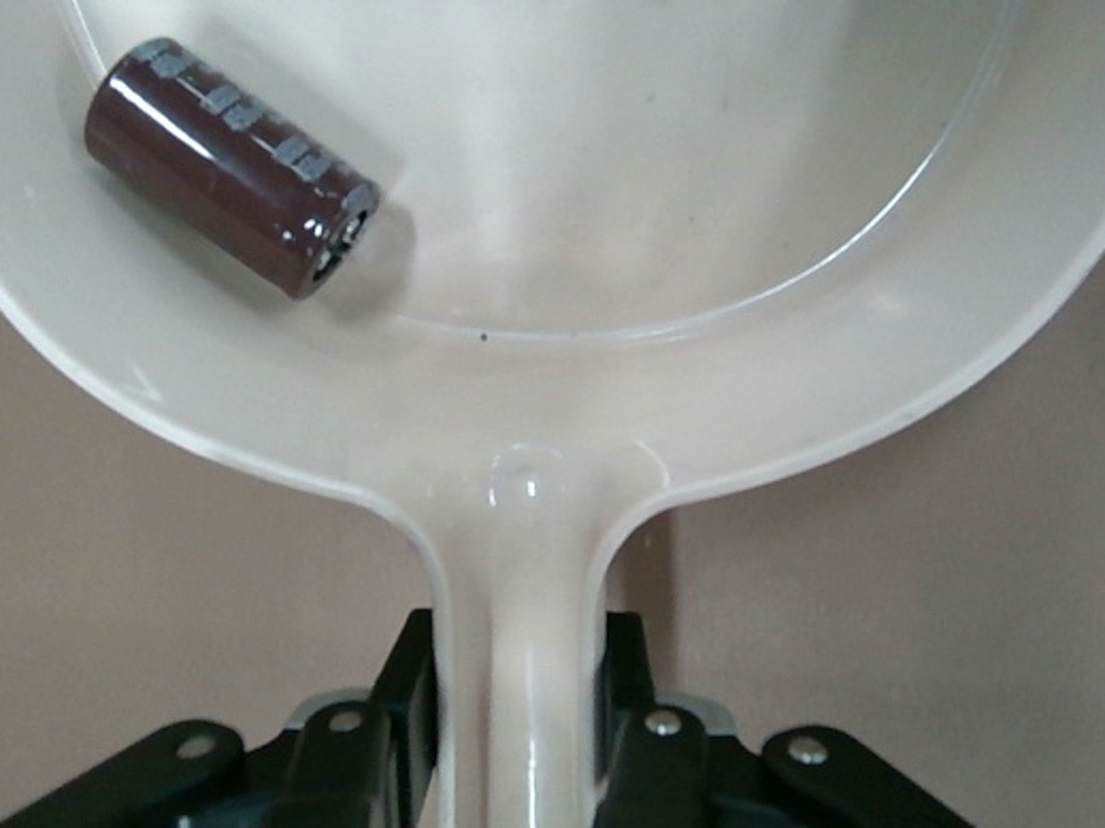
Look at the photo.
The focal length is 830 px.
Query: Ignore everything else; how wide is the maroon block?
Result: 28 mm
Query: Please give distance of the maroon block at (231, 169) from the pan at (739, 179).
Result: 102 mm
